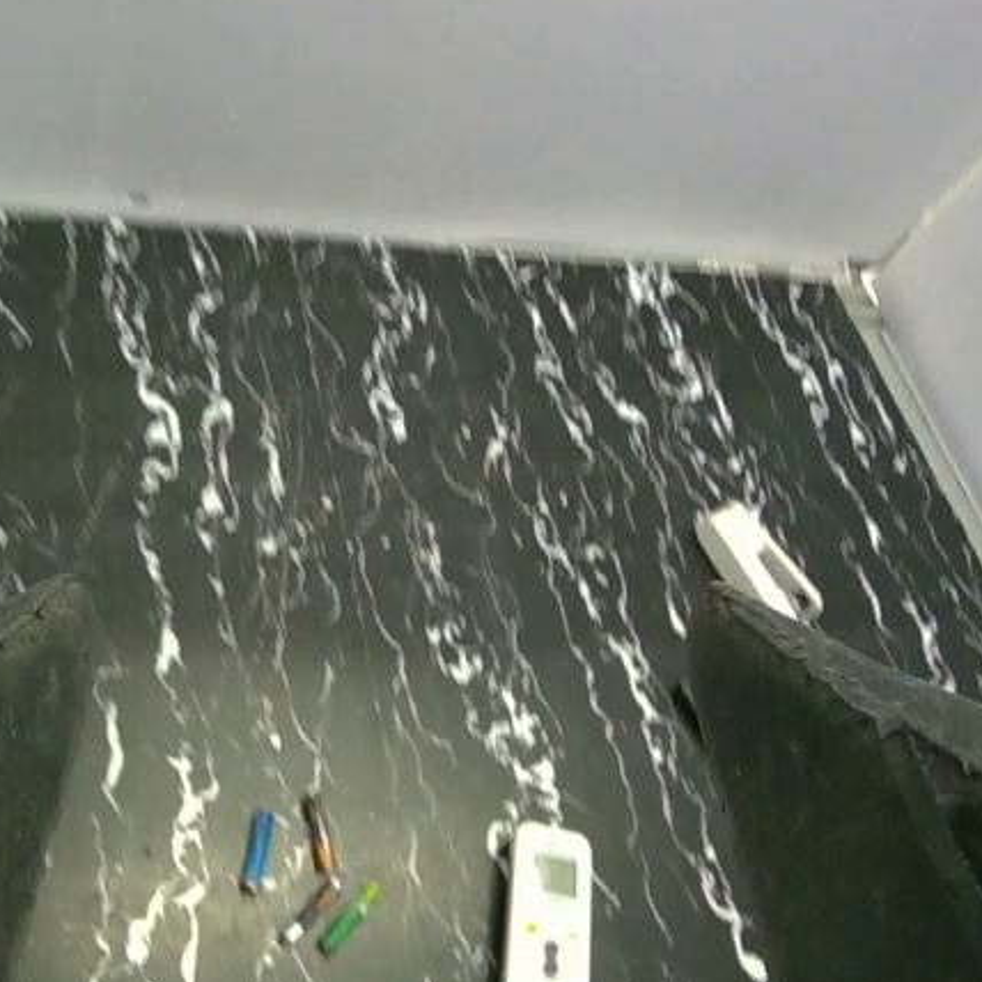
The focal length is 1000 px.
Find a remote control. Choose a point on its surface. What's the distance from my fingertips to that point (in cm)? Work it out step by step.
Where the fingertips would meet: at (388, 591), depth ≈ 14.9 cm
Remote control: at (547, 944), depth ≈ 55.6 cm
Forward = object depth − fingertip depth = 55.6 − 14.9 = 40.7 cm
Right of the fingertips ≈ 8.3 cm
Down from the fingertips ≈ 24.8 cm
Straight-line distance = √(forward² + right² + down²) = √(40.7² + 8.3² + 24.8²) = 48.4 cm
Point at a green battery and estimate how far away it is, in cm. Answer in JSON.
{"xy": [352, 916], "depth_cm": 54.8}
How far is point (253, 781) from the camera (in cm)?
57.5
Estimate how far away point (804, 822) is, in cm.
10.6
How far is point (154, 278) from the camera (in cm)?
75.2
